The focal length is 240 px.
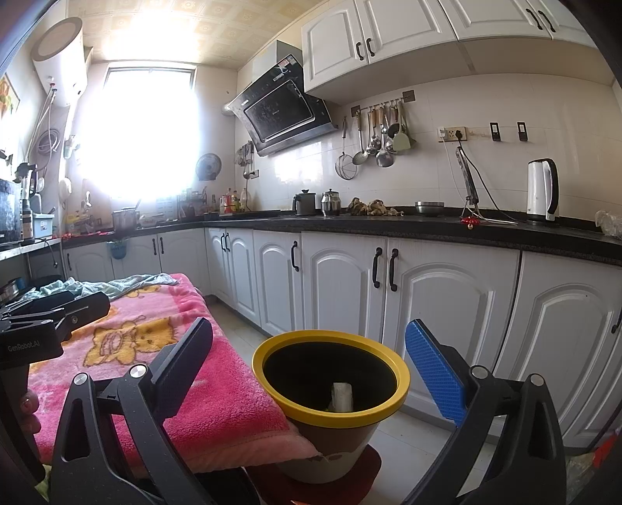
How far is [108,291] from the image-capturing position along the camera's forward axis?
564 millimetres

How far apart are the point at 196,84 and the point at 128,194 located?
1532 millimetres

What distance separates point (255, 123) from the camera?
5.807 ft

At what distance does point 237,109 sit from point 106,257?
1.619 m

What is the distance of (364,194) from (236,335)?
3.972 ft

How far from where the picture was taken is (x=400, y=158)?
114.8 cm

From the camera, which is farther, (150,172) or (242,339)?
(150,172)

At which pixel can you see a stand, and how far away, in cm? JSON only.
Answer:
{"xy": [468, 197], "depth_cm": 54.1}

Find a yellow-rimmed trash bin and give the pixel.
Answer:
(331, 404)

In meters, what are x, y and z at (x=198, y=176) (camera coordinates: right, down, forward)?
(-1.172, -0.838, 2.245)

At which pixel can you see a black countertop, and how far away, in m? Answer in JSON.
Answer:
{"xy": [427, 227], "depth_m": 0.562}

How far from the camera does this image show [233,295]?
1644mm

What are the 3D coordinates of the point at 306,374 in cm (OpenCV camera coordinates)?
(-0.6, 26.4, 48.5)

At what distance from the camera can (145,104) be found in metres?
1.716

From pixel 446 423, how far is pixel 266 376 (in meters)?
0.714

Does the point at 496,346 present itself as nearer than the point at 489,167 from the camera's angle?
Yes

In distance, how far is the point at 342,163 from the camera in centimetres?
139.7

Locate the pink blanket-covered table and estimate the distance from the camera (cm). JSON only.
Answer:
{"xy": [223, 395], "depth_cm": 25.1}

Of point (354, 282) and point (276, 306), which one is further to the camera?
point (276, 306)

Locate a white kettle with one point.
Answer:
(542, 192)

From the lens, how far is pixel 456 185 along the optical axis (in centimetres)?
95.1

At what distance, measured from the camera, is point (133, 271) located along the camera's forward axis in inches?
57.61
